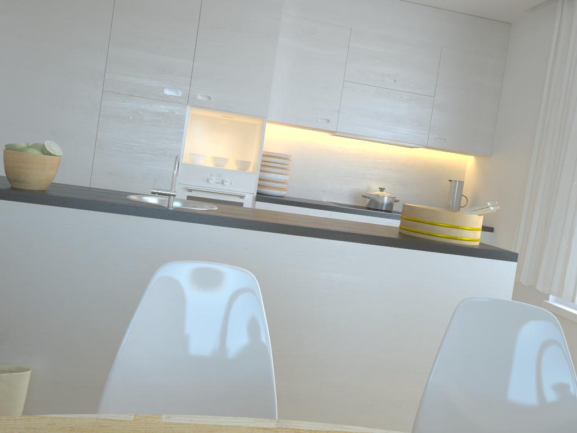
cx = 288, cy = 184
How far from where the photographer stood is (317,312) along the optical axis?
2050mm

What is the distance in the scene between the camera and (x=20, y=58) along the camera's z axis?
3.47m

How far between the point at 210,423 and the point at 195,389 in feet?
1.38

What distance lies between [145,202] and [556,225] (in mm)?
2649

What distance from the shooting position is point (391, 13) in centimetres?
412

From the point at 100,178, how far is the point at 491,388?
3.02 metres

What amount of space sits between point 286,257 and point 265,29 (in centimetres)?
227

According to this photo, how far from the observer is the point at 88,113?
3.56 m

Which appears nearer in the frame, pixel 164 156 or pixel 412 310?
pixel 412 310

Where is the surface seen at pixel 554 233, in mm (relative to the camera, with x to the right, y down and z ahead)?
(1746, 316, 3277)

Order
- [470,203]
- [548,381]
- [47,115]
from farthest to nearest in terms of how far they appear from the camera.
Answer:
[470,203] > [47,115] > [548,381]

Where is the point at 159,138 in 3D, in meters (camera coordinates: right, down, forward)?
(-0.94, -0.34, 3.65)

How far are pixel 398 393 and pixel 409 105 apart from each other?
104 inches

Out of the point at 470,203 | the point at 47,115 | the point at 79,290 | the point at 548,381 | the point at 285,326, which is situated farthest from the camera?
the point at 470,203

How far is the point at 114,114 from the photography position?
3591 millimetres

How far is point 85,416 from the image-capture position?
2.61 feet

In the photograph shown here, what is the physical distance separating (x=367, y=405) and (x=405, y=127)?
8.50ft

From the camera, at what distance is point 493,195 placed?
166 inches

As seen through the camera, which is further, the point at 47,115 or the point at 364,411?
the point at 47,115

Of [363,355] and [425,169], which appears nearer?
[363,355]

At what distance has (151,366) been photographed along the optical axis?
3.94 ft

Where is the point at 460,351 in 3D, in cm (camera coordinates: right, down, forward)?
(46, 44, 133)

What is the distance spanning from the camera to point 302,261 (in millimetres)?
2028
